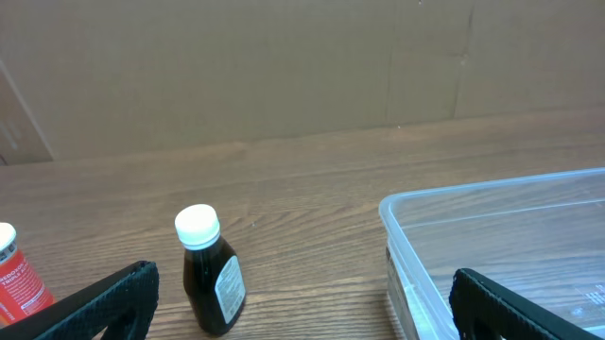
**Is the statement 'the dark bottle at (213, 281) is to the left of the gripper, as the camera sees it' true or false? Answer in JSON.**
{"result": "true"}

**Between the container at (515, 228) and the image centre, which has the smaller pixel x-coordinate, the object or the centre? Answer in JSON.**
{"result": "the centre"}

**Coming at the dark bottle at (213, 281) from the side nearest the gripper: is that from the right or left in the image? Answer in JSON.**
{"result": "right"}

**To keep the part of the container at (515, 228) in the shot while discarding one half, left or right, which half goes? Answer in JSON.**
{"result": "left"}

